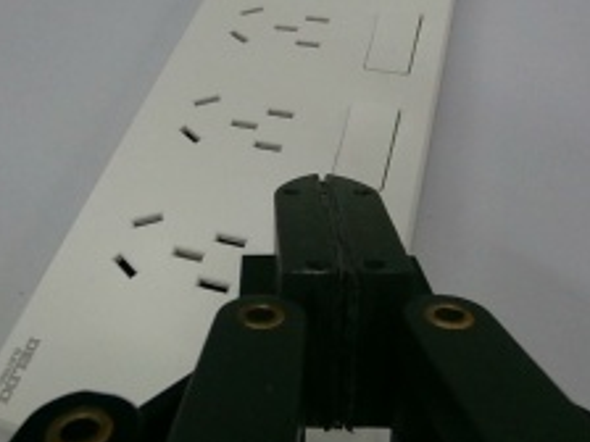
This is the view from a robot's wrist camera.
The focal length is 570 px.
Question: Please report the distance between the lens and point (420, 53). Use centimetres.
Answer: 17.4 centimetres.

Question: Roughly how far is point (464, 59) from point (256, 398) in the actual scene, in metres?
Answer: 0.180 metres.

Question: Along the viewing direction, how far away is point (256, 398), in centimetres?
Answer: 5.8 centimetres.

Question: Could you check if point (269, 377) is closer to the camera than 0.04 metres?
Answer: No.

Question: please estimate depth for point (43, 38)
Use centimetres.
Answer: 23.2 centimetres.

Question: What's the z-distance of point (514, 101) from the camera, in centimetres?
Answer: 19.4 centimetres.

